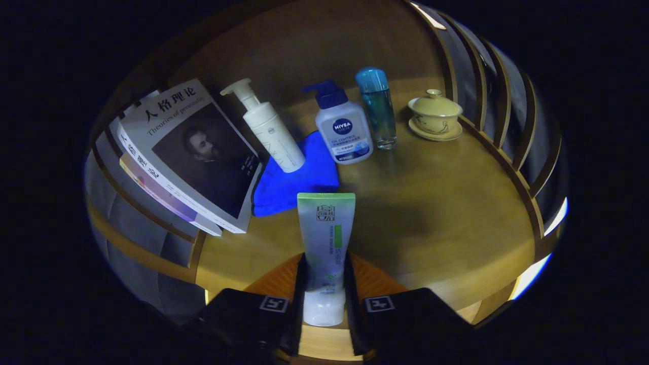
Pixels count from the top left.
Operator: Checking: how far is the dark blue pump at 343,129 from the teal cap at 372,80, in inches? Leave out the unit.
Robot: 3.0
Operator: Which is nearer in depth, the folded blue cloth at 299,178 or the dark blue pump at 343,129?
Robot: dark blue pump
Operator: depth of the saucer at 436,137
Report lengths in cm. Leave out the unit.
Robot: 19.0
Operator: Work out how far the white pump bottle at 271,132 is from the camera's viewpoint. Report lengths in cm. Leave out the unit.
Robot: 19.2
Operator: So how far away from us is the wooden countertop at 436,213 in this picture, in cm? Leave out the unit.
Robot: 14.6
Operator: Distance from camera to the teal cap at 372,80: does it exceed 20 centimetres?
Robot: no
